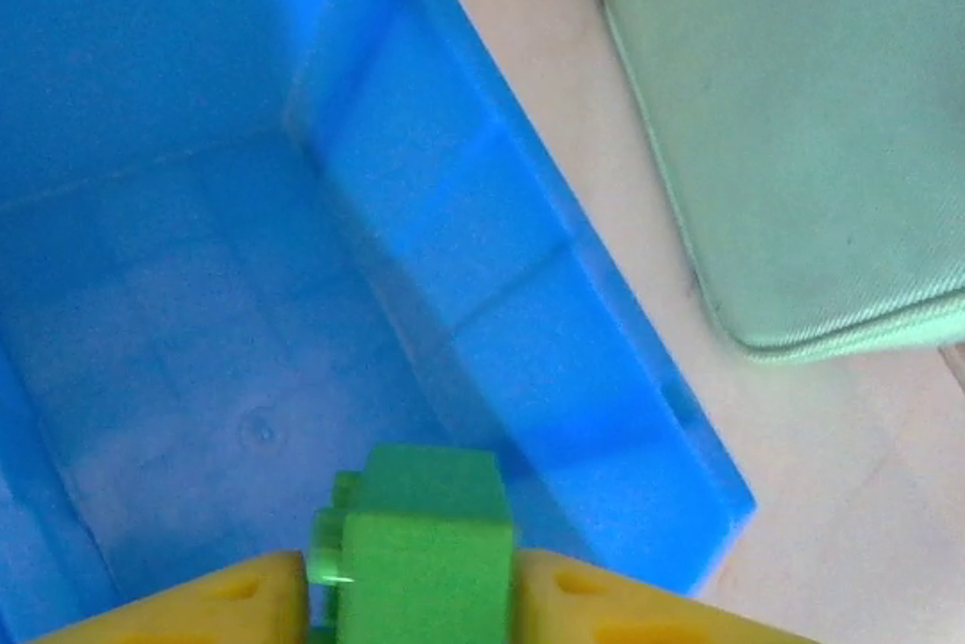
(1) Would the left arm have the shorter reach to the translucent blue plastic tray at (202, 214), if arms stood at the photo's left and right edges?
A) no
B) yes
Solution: B)
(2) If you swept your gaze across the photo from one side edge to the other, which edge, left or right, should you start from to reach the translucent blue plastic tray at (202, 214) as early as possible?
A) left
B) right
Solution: A)
